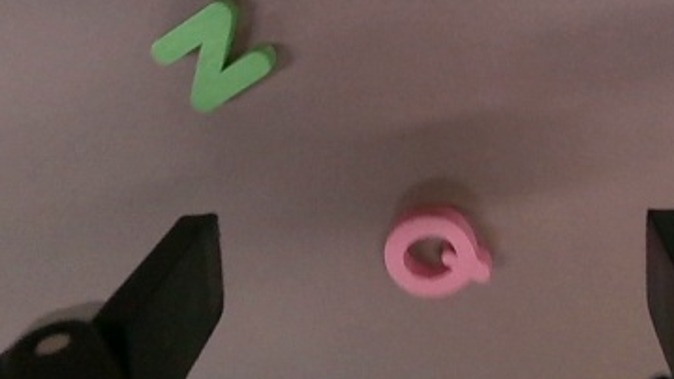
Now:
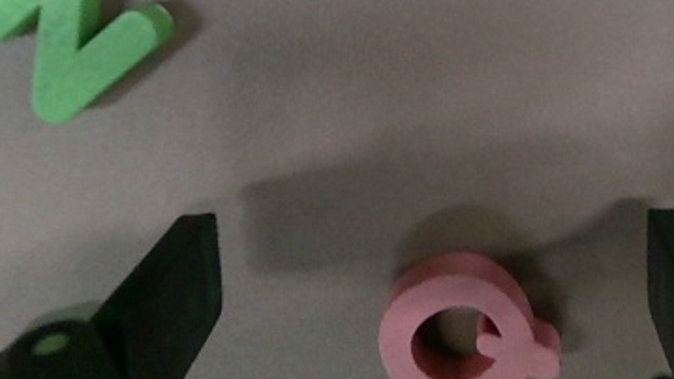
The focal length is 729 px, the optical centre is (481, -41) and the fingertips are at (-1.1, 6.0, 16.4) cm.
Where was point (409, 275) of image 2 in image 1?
[404, 213]
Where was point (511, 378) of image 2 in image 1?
[461, 279]
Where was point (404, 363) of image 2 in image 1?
[399, 266]
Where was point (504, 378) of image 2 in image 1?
[456, 279]
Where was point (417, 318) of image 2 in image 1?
[407, 241]
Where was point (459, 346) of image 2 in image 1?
[431, 258]
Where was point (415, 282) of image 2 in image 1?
[407, 218]
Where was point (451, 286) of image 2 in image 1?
[428, 222]
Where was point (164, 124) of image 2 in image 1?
[267, 115]
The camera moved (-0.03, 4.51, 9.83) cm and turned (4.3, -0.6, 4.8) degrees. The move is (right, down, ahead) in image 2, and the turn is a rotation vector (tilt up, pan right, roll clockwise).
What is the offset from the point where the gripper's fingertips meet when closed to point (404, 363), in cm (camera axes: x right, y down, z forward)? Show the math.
Same point in image 1: (399, 266)
Lens distortion: small
Corrected for the turn = (399, 266) rotated by (-4.3, 0.6, -4.8) degrees = (433, 338)
Parallax in x = 433 - 404 = 29 px
Pixels from centre = 433 - 481 = -48 px
Depth = (focal length × move right - pixels from centre × move ahead) / parallax = (729 × (-0.03) - (-48) × 9.83) / 29 = (-21.87 - (-471.84)) / 29 = 449.97 / 29 = 15.5 cm
Right of the camera = (x - centre x) × depth / focal length = (404 - 481) × 15.5 / 729 = -1.6 cm
Down from the camera = (y - centre y) × depth / focal length = (363 - (-41)) × 15.5 / 729 = 8.6 cm
Offset = (right, down, depth) - fingertips = (-1.6, 8.6, 15.5) - (-1.1, 6.0, 16.4) = (-0.5, 2.6, -0.9) cm
Between the fingers? no
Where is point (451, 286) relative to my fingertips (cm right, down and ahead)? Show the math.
Same point in image 1: (428, 222)
Lens distortion: small
Corrected for the turn = (428, 222) rotated by (-4.3, 0.6, -4.8) degrees = (459, 289)
Parallax in x = 459 - 451 = 8 px, too small to triangulate
Estimated depth ≈ 14.5 cm
Right of the camera = (x - centre x) × depth / focal length = (451 - 481) × 14.5 / 729 = -0.6 cm
Down from the camera = (y - centre y) × depth / focal length = (286 - (-41)) × 14.5 / 729 = 6.5 cm
Offset = (right, down, depth) - fingertips = (-0.6, 6.5, 14.5) - (-1.1, 6.0, 16.4) = (0.5, 0.5, -1.9) cm
Between the fingers? yes
